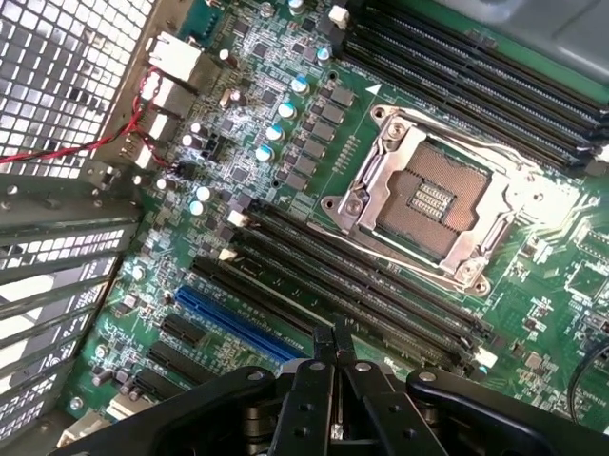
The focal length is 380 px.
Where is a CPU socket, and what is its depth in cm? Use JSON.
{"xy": [434, 197], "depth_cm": 20.1}
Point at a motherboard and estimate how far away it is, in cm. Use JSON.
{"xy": [390, 180], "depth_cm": 20.1}
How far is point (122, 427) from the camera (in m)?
0.08
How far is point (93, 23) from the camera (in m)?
0.15
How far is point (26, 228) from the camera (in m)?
0.15
